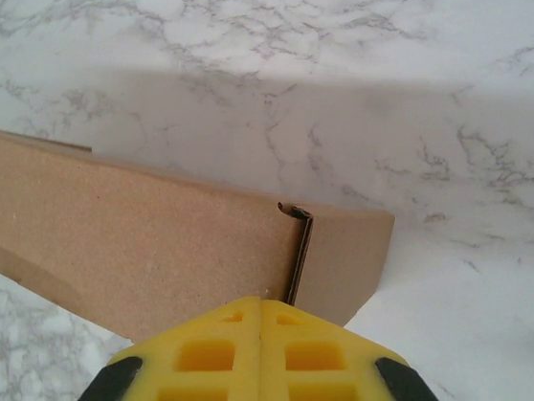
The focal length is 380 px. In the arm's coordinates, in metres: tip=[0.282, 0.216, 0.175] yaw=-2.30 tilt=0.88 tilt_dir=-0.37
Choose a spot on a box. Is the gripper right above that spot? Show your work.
Box: pixel (144, 238)
Where the gripper would land: (364, 321)
Gap right in the image ~ -0.043 m
Gap up in the image ~ 0.024 m
Image right, in the arm's axes = (cos(yaw), sin(yaw)) = (cos(-2.30), sin(-2.30)) = (-0.666, -0.746)
Image up, in the arm's axes = (-sin(yaw), cos(yaw)) = (0.746, -0.666)
Move = gap right * image right + gap up * image up = -0.043 * (-0.666, -0.746) + 0.024 * (0.746, -0.666) = (0.047, 0.016) m
Target = tip + move = (0.282, 0.216) + (0.047, 0.016) = (0.329, 0.232) m
Length of the move = sqrt(0.047**2 + 0.016**2) = 0.050 m
Lined up (within 0.02 m)? 0.050 >= 0.02, so no
